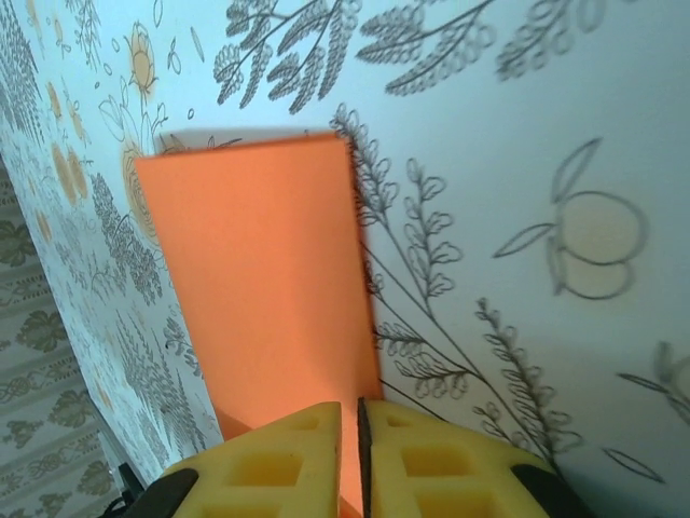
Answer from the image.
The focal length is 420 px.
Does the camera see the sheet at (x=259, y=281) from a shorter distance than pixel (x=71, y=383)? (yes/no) Yes.
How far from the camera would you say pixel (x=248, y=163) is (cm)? 9 cm.
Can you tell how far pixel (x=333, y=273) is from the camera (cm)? 8 cm.
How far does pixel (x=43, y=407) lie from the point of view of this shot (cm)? 66 cm.
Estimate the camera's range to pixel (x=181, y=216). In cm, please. 12 cm.
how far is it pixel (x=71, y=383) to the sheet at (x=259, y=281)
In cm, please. 75 cm.
